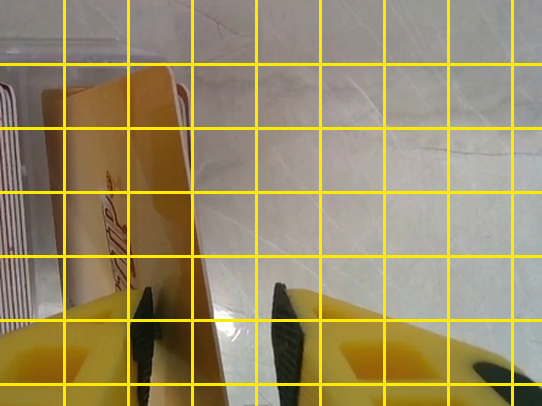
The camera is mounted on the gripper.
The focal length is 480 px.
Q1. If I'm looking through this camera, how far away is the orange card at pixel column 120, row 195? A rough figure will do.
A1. 0.11 m

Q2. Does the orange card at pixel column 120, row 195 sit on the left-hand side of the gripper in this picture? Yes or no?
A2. yes

